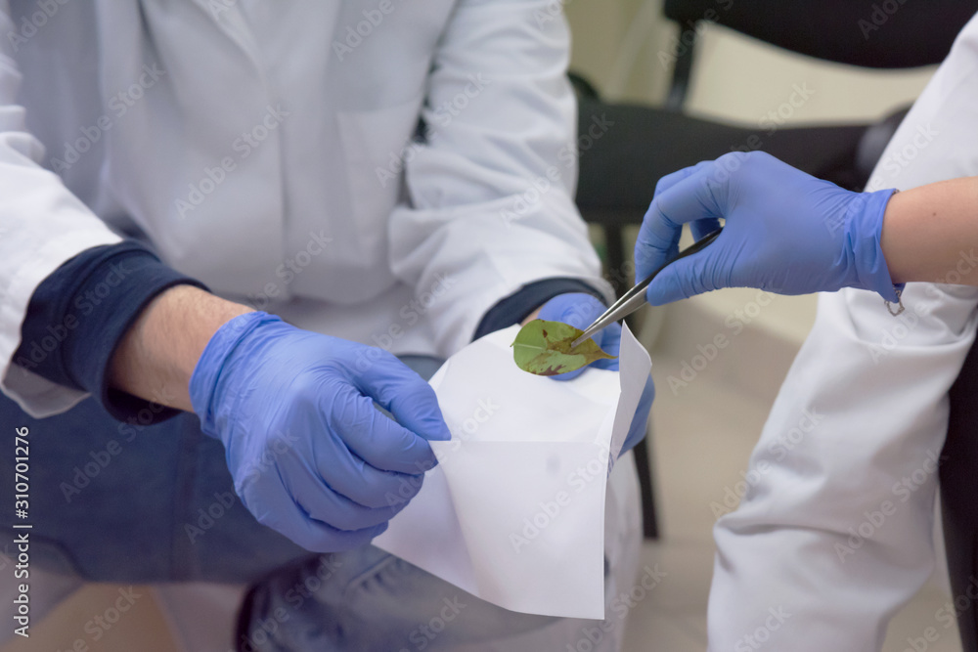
- The dark navy sweater sleeve at pixel [94, 321]: how wide? Answer in a sentence.
- The dark navy sweater sleeve at pixel [94, 321] is approximately 9.8 centimetres in width.
- The green leaf: how wide? Answer in a sentence.
- The green leaf is approximately 3.4 centimetres in width.
- The blue nitrile glove at pixel [762, 232]: how wide? Answer in a sentence.
- The blue nitrile glove at pixel [762, 232] is approximately 8.1 centimetres in width.
- Tell me how long the green leaf is, end to end. Answer in a sentence.
- At full length, the green leaf measures close to 6.5 centimetres.
- What is the distance between the camera and the dark navy sweater sleeve at pixel [94, 321]? Answer in a sentence.
- Relative to the camera, the dark navy sweater sleeve at pixel [94, 321] sits at a depth of 68.2 centimetres.
- depth from camera for the green leaf
Answer in a sentence.
- Relative to the camera, the green leaf sits at a depth of 70.1 centimetres.
